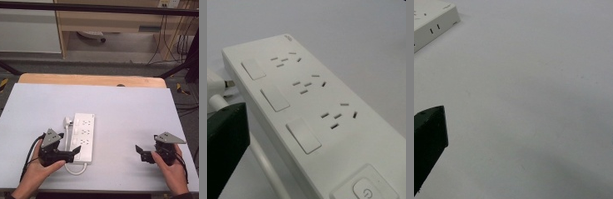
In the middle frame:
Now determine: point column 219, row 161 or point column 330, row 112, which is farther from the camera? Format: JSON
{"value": "point column 330, row 112"}

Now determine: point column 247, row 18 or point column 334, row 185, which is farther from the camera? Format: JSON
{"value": "point column 247, row 18"}

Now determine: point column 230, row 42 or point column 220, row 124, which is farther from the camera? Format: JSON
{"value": "point column 230, row 42"}

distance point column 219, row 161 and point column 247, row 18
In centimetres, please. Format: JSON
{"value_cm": 29.0}

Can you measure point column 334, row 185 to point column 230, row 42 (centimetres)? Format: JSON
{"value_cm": 22.4}

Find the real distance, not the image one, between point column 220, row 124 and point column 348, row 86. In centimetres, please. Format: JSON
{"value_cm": 17.3}

